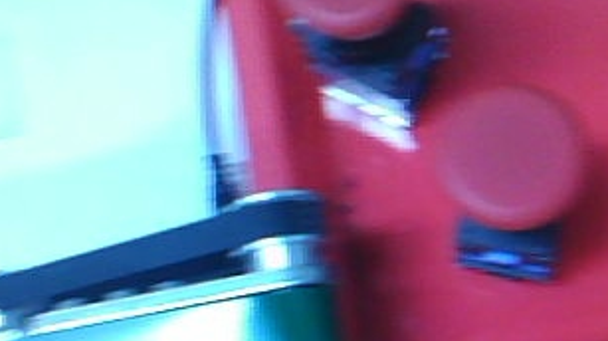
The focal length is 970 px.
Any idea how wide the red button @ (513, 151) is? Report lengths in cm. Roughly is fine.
4

